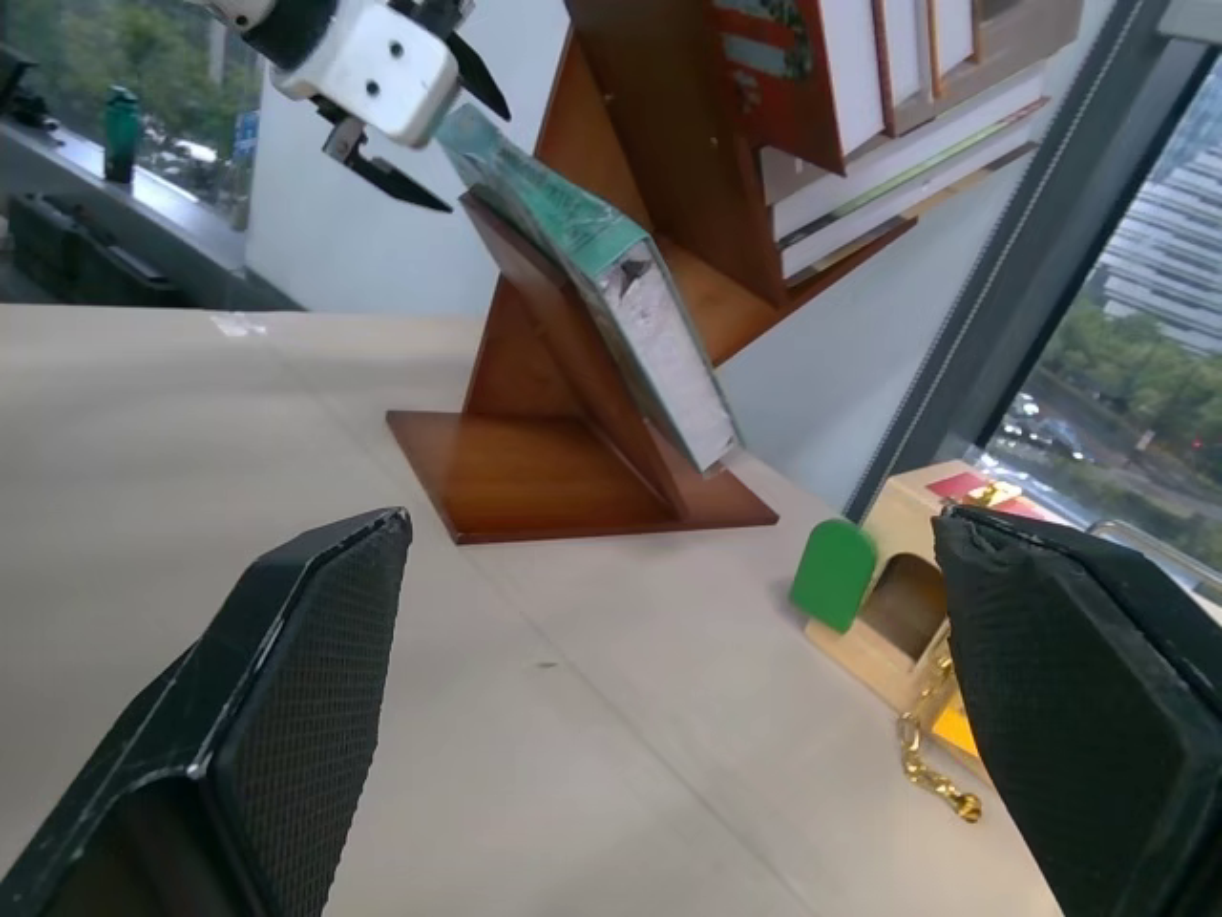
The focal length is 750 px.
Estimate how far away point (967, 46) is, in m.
0.372
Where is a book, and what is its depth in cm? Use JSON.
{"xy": [604, 253], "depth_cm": 32.5}
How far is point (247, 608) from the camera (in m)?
0.070
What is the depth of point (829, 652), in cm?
45.1
